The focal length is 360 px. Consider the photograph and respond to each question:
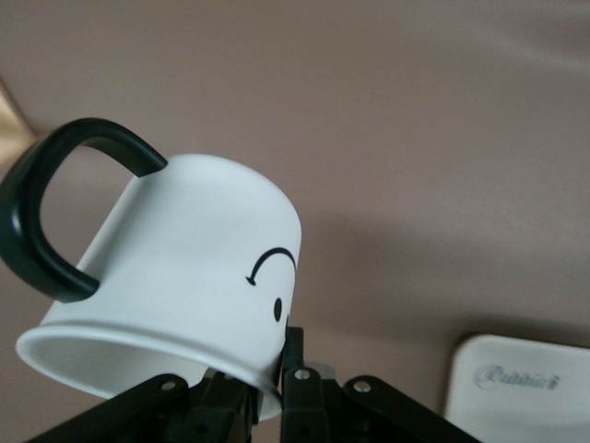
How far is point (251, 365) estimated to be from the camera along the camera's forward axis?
0.377 feet

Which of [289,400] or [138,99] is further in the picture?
[138,99]

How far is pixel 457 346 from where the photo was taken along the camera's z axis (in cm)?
38.5

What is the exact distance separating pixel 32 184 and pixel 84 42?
0.385 metres

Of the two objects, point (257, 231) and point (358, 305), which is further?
point (358, 305)

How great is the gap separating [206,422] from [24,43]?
1.570 feet

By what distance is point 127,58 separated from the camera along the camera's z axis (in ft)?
1.270

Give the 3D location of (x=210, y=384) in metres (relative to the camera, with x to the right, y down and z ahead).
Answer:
(-0.028, 0.051, 0.115)

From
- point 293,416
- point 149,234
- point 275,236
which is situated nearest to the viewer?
point 293,416

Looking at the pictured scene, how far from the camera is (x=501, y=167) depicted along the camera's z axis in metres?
0.379

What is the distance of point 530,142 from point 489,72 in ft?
0.282

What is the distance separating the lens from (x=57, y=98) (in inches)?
15.37

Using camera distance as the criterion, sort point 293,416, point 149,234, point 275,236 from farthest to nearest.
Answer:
1. point 275,236
2. point 149,234
3. point 293,416

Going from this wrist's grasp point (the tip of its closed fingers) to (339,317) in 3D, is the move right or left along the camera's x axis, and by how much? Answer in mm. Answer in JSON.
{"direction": "right", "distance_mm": 56}

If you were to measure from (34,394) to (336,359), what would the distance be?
0.342 m

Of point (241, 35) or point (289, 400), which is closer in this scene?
point (289, 400)

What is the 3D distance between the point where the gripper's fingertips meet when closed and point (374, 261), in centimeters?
24.1

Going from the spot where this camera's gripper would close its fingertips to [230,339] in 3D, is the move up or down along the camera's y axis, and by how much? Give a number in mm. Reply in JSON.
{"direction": "up", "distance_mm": 27}

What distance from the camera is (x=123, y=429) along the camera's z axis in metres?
0.094

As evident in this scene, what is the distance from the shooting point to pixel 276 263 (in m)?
0.139

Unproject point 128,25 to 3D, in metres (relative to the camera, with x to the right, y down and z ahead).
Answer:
(-0.185, -0.218, 0.386)

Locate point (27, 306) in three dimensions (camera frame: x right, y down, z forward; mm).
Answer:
(-304, 91, 397)

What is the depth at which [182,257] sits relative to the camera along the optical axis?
0.385 feet

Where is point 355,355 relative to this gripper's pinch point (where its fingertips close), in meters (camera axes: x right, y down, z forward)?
(0.073, 0.080, 0.224)

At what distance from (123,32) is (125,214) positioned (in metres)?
0.353

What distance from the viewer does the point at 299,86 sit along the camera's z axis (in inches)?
15.07

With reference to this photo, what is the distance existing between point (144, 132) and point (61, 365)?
12.03 inches
